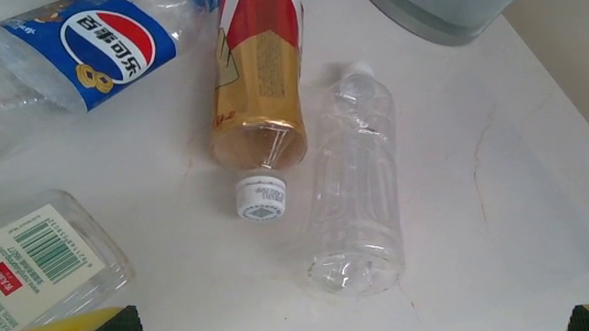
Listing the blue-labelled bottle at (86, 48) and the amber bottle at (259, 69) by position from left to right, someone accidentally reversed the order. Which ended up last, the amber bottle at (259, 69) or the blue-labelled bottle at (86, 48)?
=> the blue-labelled bottle
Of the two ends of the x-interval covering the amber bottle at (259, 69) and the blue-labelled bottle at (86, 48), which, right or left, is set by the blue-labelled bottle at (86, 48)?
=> left
